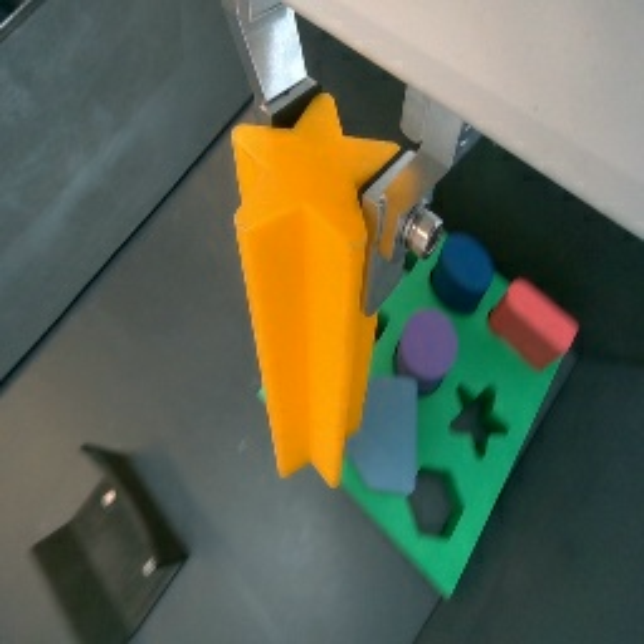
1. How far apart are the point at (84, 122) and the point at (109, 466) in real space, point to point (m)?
0.319 metres
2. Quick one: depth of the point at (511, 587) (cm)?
34.9 centimetres
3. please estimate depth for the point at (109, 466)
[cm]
39.8 centimetres
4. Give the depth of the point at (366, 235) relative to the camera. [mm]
117 millimetres
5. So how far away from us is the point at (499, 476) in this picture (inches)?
14.5 inches
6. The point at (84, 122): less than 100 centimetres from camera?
Yes
